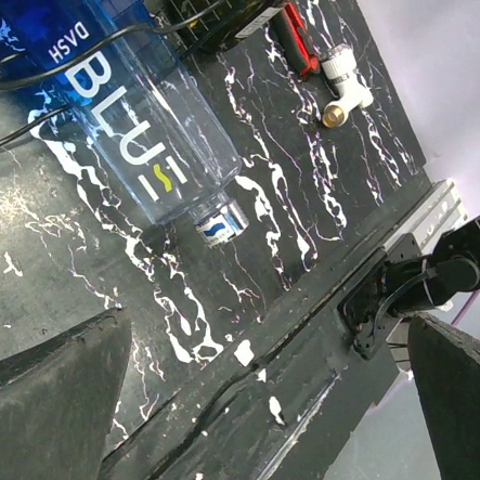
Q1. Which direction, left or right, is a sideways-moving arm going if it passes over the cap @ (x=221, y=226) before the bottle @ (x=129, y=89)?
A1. left

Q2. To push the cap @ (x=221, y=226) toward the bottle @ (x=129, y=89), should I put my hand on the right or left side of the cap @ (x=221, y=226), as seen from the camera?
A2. right

